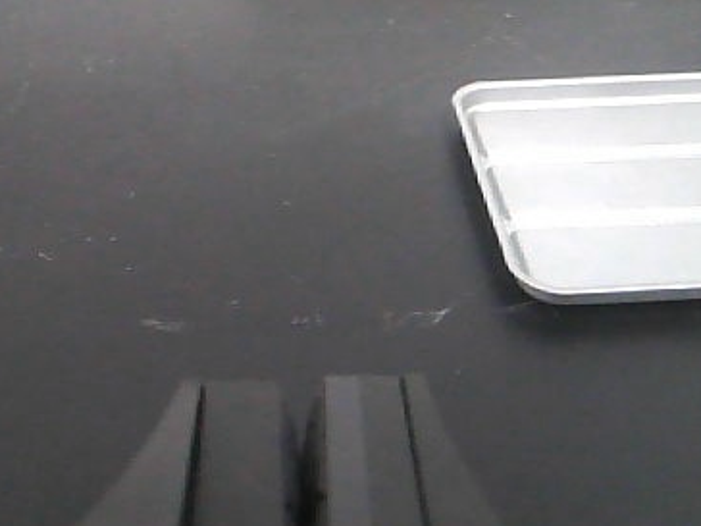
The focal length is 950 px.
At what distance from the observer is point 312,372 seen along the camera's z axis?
0.315m

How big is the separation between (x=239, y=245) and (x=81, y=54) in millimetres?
187

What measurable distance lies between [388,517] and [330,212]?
0.962 feet

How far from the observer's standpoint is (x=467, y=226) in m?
0.373

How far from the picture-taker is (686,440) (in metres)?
0.294

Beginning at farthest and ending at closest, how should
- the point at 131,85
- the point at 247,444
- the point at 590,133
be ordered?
the point at 131,85, the point at 590,133, the point at 247,444

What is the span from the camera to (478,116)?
1.411 ft

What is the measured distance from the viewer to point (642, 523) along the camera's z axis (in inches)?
10.72

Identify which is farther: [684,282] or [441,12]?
[441,12]

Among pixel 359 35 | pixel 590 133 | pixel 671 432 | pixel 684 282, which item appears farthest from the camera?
pixel 359 35

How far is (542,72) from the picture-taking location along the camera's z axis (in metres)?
0.468

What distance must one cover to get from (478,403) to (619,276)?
0.268ft

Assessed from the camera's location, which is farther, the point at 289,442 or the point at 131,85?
the point at 131,85

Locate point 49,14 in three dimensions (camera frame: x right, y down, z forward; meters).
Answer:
(-0.172, -0.142, 0.527)

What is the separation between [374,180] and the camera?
39.8 centimetres

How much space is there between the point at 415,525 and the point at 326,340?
23.7 cm

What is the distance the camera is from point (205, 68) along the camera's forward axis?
1.562 feet

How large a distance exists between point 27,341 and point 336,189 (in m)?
0.138

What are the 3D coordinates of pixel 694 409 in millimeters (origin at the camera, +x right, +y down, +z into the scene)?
(105, 45, 303)

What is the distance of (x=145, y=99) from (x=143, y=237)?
110 mm

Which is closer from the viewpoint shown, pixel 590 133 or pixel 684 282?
pixel 684 282

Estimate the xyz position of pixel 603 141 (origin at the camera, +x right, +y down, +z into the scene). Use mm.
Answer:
(109, -53, 414)

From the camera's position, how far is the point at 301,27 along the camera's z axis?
0.511 meters
